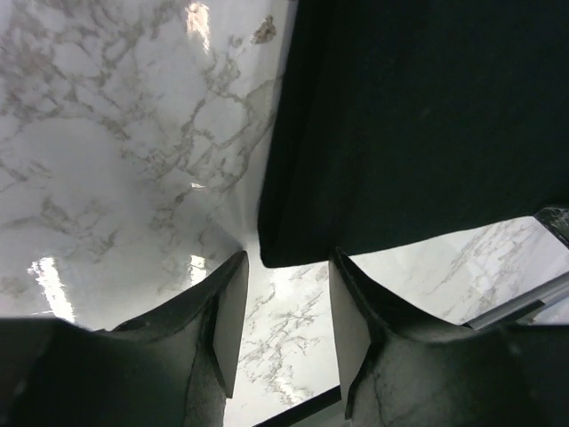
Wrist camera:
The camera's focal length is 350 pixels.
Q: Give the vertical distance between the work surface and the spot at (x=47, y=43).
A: Its height is 0.0 cm.
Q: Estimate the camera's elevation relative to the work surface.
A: It's 10.0 cm up.
